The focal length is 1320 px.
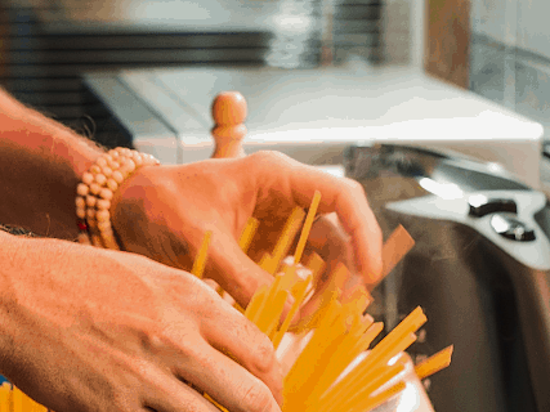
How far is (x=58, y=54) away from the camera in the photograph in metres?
2.10

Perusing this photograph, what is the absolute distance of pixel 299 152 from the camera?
1.19m

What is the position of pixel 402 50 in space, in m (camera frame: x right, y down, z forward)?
(0.20, -0.25, 2.16)

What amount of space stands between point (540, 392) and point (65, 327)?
519 mm

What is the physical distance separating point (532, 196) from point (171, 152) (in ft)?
1.20

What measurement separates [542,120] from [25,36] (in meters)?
0.97

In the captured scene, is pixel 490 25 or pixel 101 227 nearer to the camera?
pixel 101 227

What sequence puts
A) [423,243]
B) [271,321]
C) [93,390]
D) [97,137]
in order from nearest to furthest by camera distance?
[93,390] < [271,321] < [423,243] < [97,137]

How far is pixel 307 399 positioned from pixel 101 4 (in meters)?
1.51

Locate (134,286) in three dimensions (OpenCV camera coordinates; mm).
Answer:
(-62, 36, 585)

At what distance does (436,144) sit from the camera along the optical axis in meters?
1.22

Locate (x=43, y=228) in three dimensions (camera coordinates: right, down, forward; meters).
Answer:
(-0.16, 0.02, 0.92)

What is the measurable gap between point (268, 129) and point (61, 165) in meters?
0.37

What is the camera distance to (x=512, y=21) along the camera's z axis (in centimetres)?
152

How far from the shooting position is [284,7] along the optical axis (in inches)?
85.4

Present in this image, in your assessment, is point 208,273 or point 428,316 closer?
point 208,273

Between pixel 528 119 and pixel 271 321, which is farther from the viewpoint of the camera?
pixel 528 119

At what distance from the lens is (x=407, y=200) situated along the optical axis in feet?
3.29

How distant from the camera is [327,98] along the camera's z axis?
1419 millimetres

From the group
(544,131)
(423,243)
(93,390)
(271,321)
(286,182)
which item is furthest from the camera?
(544,131)

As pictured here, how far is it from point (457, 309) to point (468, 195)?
0.09 metres

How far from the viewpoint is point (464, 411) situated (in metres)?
0.99

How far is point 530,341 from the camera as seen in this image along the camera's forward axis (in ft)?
3.26
